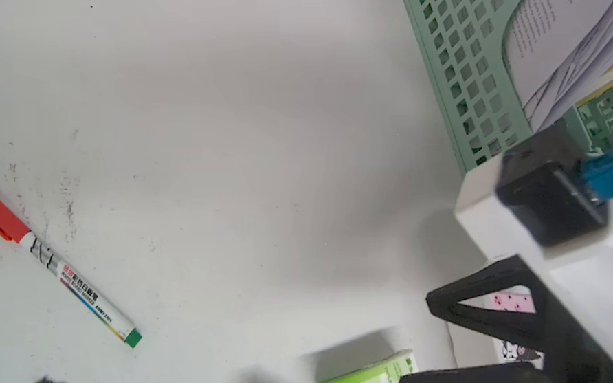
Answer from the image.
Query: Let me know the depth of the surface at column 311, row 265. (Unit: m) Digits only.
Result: 0.389
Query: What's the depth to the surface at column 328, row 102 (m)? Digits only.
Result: 0.458
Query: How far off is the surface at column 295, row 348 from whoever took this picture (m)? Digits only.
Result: 0.360
